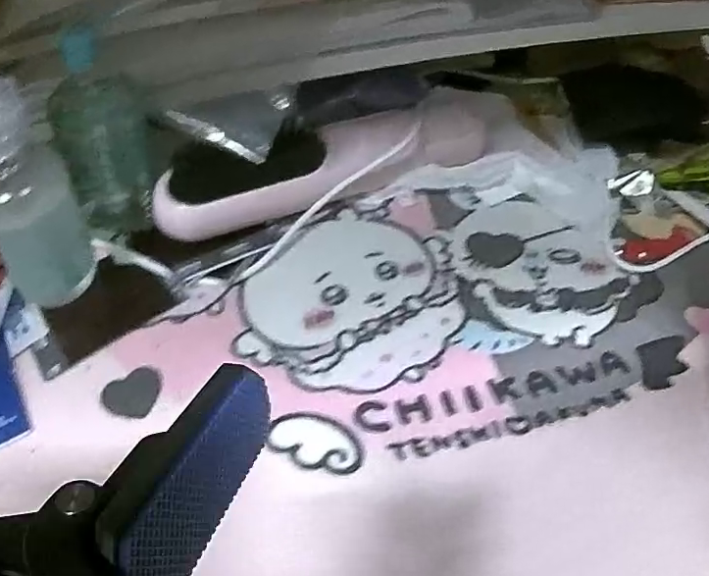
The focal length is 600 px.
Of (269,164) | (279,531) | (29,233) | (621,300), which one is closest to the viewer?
(279,531)

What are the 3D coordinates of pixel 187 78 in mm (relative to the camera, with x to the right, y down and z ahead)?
(-94, -107, 303)

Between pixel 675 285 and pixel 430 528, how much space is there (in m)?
0.18

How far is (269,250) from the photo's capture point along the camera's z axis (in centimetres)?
30.5

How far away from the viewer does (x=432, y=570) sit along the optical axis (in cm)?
20.2

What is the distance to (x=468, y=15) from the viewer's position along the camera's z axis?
30.4 cm

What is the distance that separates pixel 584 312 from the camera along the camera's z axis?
0.28 metres

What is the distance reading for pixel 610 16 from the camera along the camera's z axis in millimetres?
311

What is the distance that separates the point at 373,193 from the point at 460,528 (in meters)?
0.19

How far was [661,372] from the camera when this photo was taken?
0.825 ft

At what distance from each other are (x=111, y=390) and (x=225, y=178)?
0.389 ft

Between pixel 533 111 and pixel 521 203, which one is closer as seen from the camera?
pixel 521 203

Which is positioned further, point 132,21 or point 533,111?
point 533,111

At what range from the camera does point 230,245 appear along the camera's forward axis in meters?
0.31

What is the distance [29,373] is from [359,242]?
18.3 cm

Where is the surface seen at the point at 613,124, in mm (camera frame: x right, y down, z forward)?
(160, -102, 342)

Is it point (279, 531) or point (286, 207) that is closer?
point (279, 531)

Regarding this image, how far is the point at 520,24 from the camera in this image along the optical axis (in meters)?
0.31

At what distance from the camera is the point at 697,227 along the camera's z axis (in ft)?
1.02

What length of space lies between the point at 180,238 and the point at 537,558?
224mm

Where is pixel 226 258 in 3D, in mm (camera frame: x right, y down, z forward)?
(-66, -13, 303)

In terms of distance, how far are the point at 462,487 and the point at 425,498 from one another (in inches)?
0.61

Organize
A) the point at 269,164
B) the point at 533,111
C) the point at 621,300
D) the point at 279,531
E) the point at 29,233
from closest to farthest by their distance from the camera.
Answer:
the point at 279,531 < the point at 29,233 < the point at 621,300 < the point at 269,164 < the point at 533,111
